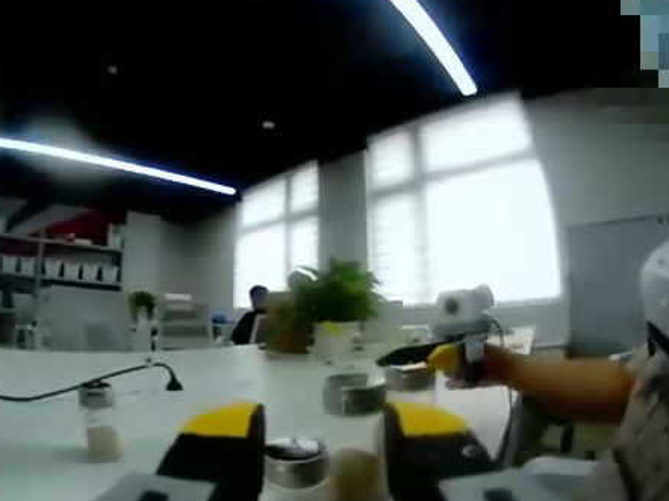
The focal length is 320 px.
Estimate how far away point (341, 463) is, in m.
0.221
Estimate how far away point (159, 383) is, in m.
0.632
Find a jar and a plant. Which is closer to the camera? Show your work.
Jar: pixel (97, 398), depth: about 25.8 cm
Plant: pixel (339, 292), depth: about 115.3 cm
Depths: 25.8 < 115.3
Closer: jar
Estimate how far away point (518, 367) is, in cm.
35.5
